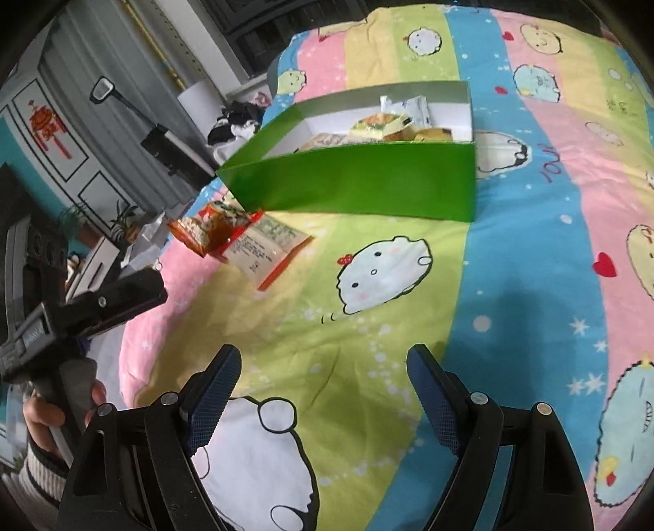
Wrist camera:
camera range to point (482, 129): 0.24 meters
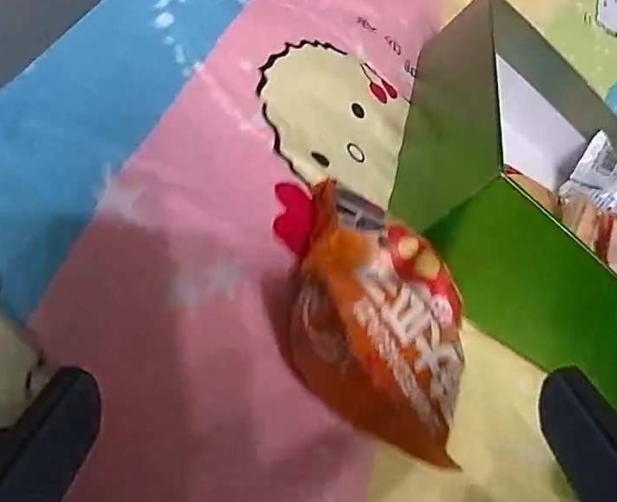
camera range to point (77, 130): 0.16 meters
